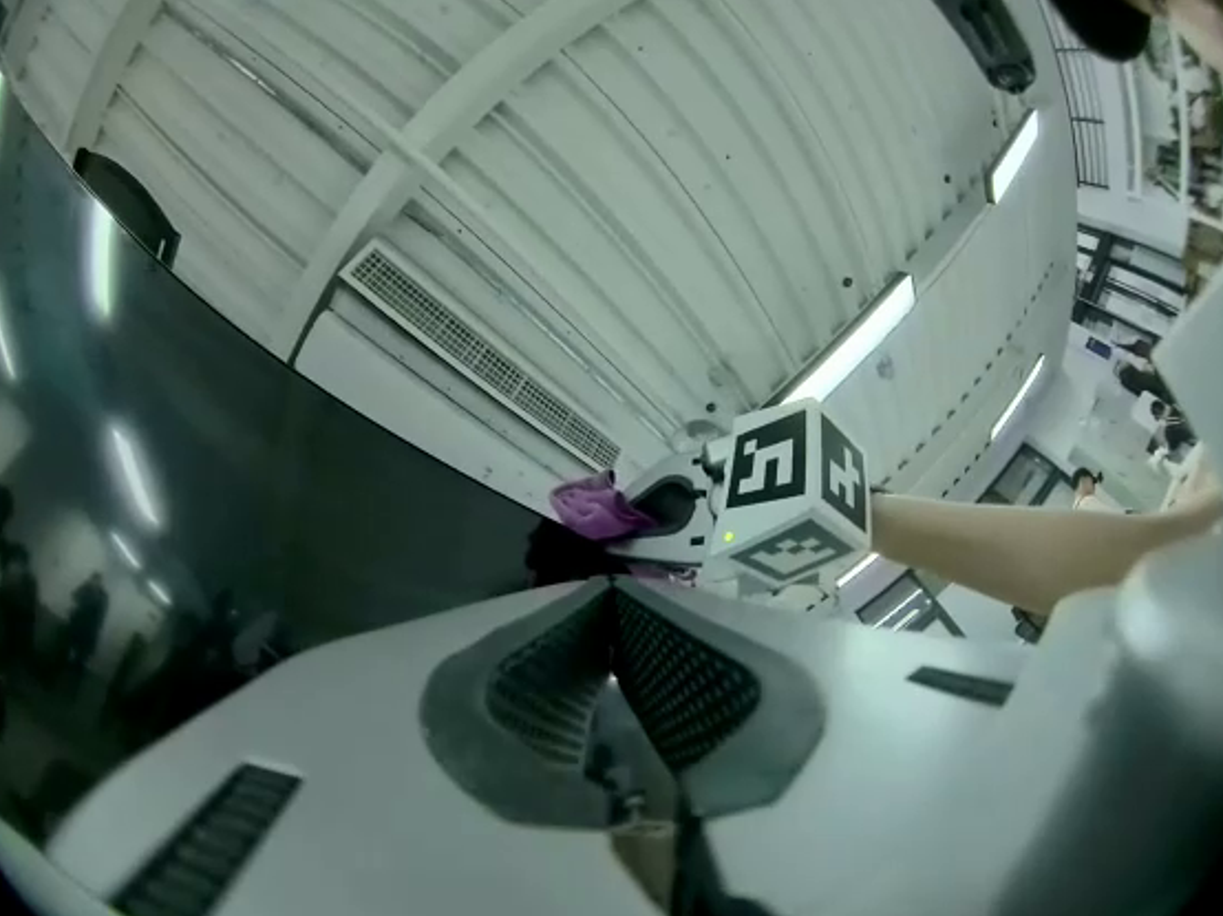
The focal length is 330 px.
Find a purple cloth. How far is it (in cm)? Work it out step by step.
Location: (590, 506)
Edge pixels: (590, 478), (610, 539)
Size in the image = √((610 − 590)² + (539 − 478)²) = 64 px
True size ≈ 5.0 cm
Depth = focal length × true size / size in the image = 330 × 5.0 / 64 = 25.8 cm
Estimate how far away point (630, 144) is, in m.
1.05
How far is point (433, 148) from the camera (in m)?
0.81
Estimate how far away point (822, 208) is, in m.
1.26
